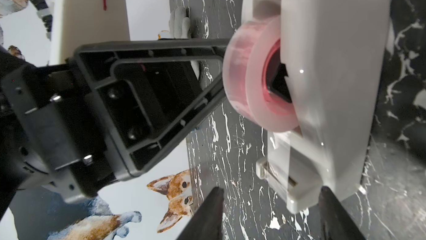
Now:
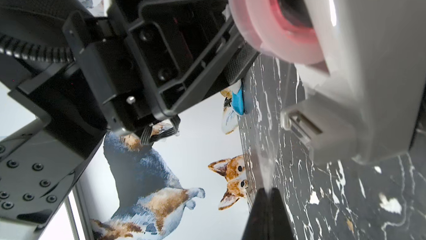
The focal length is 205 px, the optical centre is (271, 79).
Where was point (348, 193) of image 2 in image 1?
[310, 222]
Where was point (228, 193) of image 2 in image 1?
[170, 213]
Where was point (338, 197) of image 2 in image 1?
[300, 225]
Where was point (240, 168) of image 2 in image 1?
[185, 184]
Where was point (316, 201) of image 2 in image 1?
[277, 227]
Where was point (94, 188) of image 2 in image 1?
out of view
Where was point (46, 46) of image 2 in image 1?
out of view
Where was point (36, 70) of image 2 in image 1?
out of view
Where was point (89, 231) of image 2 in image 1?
out of view
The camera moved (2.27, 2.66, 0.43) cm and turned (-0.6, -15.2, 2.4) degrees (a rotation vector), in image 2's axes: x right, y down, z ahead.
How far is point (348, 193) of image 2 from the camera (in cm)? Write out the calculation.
Same point in image 1: (310, 222)
Lens distortion: small, but non-square pixels can throw off triangulation
Estimated depth ≈ 14.0 cm
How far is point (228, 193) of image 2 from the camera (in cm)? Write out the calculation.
Same point in image 1: (170, 213)
Lens distortion: small, but non-square pixels can throw off triangulation
Estimated depth ≈ 63.4 cm
